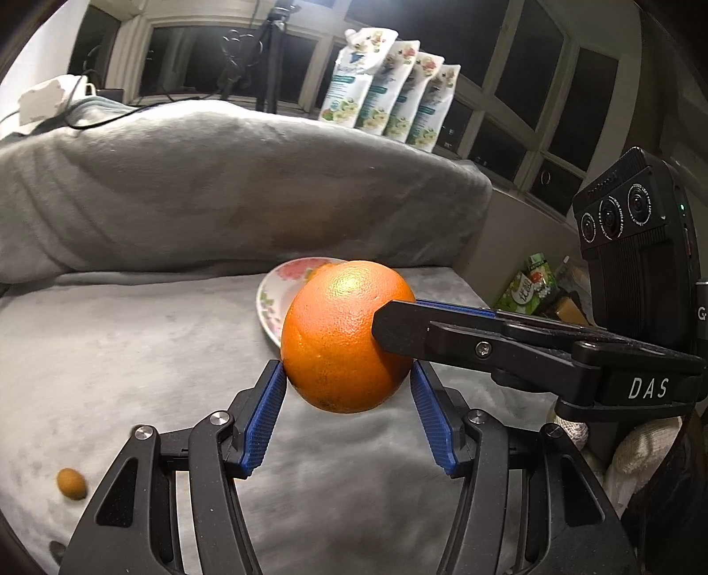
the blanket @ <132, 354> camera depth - 0.193 m
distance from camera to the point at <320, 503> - 0.152 m
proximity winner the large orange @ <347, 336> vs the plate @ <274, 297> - The large orange
